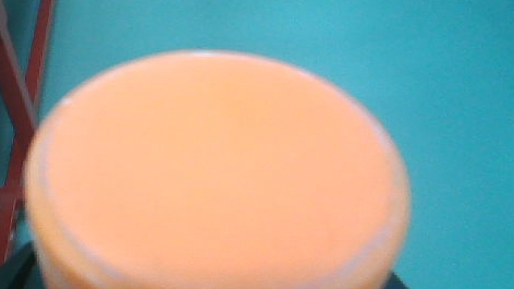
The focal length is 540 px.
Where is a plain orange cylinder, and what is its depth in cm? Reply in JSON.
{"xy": [218, 204], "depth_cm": 7.2}
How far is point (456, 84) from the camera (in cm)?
164.5
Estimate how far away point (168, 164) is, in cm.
7.7
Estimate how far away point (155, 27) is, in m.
1.840
